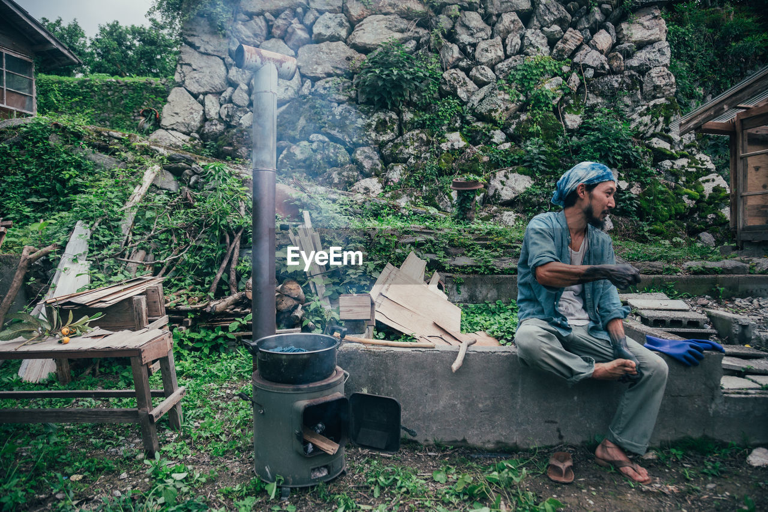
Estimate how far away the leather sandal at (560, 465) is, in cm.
265.2
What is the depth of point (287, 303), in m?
4.961
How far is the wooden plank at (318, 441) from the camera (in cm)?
252.5
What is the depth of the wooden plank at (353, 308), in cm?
409.0
